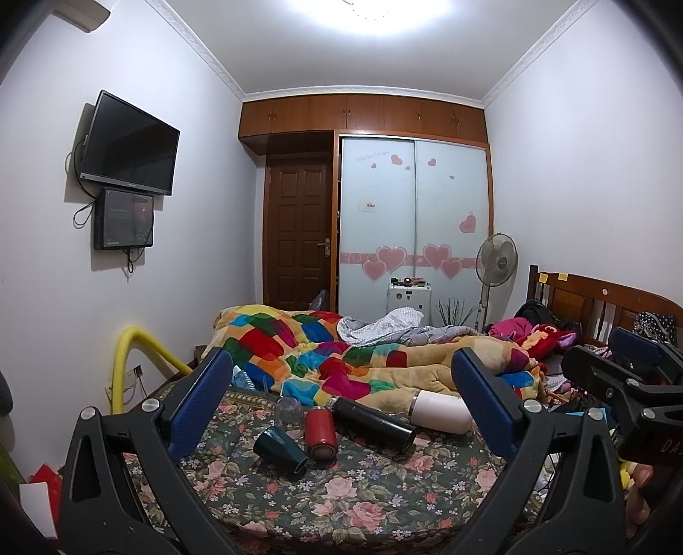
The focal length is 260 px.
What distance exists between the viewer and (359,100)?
2209 millimetres

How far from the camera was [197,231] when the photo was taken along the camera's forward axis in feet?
5.945

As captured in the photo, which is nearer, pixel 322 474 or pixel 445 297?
pixel 322 474

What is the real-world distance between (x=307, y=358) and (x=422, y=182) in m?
1.977

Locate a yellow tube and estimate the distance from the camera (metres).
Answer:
[127,346], 1.003 metres

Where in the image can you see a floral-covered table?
(341, 503)

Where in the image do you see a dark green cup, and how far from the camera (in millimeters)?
(280, 449), 388 millimeters

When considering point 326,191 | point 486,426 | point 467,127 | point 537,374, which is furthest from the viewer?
point 326,191

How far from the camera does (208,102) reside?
162.5 cm

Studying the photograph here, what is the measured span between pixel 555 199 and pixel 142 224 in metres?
2.524

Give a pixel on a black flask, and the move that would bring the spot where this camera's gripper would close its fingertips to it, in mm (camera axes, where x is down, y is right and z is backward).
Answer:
(373, 423), offset (266, 64, -338)

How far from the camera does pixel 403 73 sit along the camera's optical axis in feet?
5.979

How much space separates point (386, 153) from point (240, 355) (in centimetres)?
217.8

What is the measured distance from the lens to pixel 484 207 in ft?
7.485

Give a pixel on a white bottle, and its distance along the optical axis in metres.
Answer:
[439,412], 0.473 metres

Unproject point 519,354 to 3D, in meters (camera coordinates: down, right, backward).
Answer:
(0.307, 0.688, -0.817)

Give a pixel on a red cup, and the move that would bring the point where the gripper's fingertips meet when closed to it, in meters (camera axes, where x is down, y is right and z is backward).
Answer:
(320, 431), offset (0.269, -0.041, -0.313)

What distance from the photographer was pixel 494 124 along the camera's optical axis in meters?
1.974

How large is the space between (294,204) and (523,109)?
264.2 centimetres

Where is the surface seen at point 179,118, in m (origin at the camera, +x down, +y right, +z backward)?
(-1.097, -1.136, -1.333)

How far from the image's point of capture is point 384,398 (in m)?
0.744

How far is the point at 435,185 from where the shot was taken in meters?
2.300

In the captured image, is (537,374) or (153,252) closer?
(537,374)
